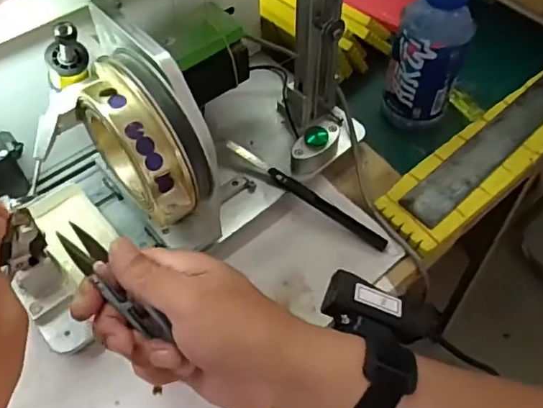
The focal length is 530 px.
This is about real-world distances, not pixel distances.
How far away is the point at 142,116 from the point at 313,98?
0.24 meters

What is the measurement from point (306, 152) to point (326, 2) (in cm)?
13.6

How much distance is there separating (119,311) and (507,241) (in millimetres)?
1029

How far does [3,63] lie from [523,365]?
1200 millimetres

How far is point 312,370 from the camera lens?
315mm

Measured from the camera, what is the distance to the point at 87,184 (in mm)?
493

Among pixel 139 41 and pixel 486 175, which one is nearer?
pixel 139 41

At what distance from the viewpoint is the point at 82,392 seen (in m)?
0.42

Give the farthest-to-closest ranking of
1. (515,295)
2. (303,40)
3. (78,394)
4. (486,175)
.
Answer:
(515,295), (486,175), (303,40), (78,394)

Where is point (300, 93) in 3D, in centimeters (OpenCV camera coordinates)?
(2.8, -10.9, 51.5)

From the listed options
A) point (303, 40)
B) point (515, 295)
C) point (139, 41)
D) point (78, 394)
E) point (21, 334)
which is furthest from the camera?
point (515, 295)

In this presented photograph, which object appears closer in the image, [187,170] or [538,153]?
[187,170]

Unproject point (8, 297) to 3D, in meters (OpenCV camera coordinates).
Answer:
(-0.147, 0.051, 0.309)

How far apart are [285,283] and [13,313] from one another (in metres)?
0.22

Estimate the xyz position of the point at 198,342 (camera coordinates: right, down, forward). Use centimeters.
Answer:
(-4.2, 7.8, 31.5)

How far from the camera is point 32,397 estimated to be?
16.54 inches

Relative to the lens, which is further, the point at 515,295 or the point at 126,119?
the point at 515,295

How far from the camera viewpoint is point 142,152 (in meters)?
0.33

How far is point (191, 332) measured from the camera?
12.45 inches

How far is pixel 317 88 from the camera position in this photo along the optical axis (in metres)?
0.52

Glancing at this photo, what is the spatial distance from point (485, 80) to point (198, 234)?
39.3cm

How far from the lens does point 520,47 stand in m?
0.62

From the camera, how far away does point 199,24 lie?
1.501 feet
